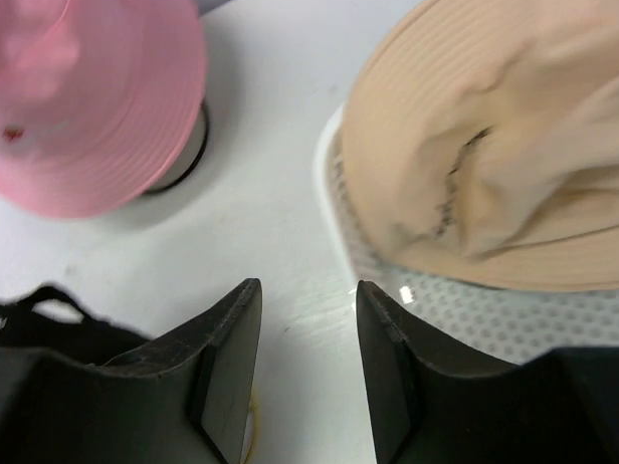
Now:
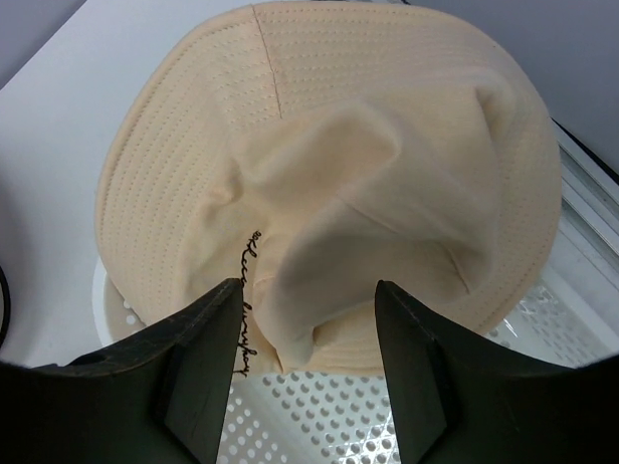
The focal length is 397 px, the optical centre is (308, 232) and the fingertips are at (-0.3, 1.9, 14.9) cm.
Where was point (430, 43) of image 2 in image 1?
out of view
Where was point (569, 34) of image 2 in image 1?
out of view
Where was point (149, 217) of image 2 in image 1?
[413, 78]
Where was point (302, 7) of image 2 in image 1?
out of view
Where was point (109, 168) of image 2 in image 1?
[399, 28]
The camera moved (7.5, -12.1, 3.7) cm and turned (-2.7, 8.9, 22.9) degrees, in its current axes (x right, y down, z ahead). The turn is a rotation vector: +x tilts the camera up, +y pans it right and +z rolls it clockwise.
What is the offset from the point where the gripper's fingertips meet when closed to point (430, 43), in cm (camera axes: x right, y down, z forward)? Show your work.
In image 1: out of view, so can't triangulate
Depth ≈ 17.8 cm
Right of the camera = (x - centre x) * depth / focal length = (430 - 308) * 17.8 / 397 = 5.5 cm
Down from the camera = (y - centre y) * depth / focal length = (43 - 232) * 17.8 / 397 = -8.5 cm
Offset = (right, down, depth) - fingertips = (5.5, -8.5, 17.8) - (-0.3, 1.9, 14.9) = (5.8, -10.4, 2.9) cm
Is that point where the fingertips would close? no
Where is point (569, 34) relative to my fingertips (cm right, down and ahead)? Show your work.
In image 1: out of view, so can't triangulate
Depth ≈ 25.1 cm
Right of the camera ≈ 16.7 cm
Down from the camera ≈ -12.7 cm
Offset = (right, down, depth) - fingertips = (16.7, -12.7, 25.1) - (-0.3, 1.9, 14.9) = (17.0, -14.6, 10.2) cm
Is that point where the fingertips would close? no
